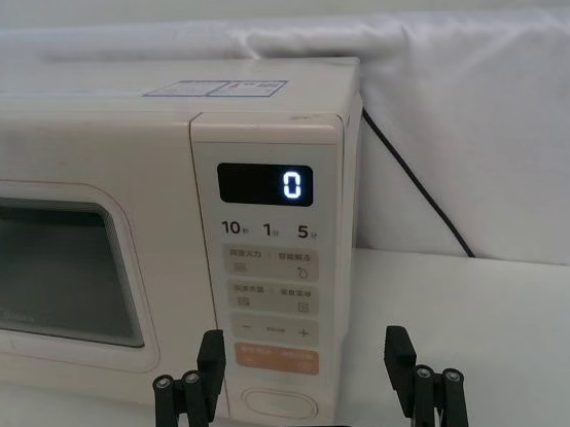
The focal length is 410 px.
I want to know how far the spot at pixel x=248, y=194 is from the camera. 225 mm
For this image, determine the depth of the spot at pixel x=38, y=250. 286 mm
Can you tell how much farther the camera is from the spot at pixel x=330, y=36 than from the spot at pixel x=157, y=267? 177 mm
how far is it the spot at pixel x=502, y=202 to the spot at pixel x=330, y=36 285 mm
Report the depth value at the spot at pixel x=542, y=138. 445 mm
